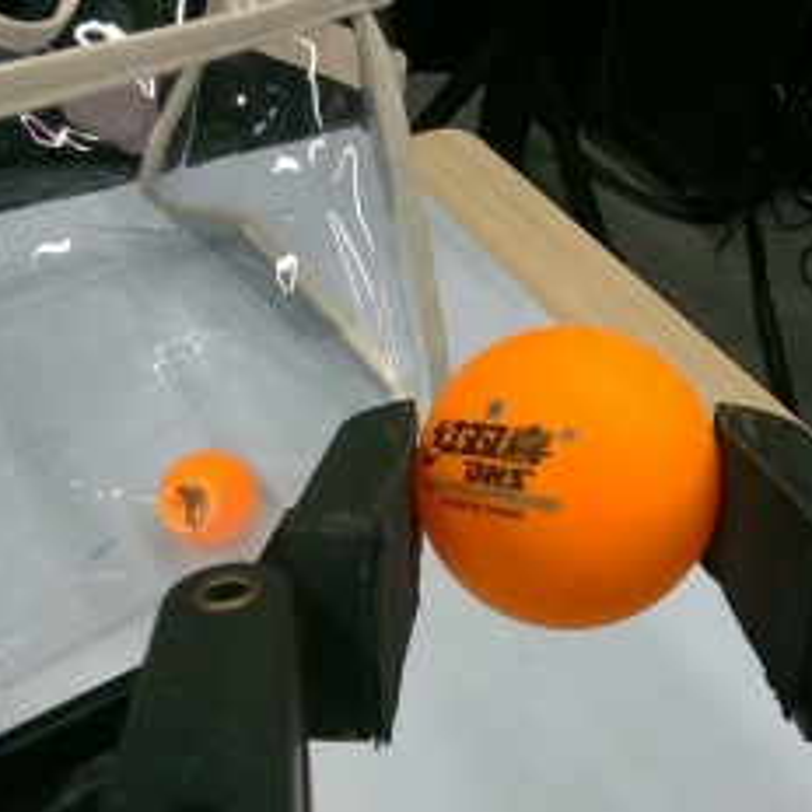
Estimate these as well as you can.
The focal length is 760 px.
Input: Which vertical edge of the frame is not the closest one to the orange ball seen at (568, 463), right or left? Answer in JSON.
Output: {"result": "left"}
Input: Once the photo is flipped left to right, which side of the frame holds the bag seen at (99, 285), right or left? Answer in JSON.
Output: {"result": "right"}
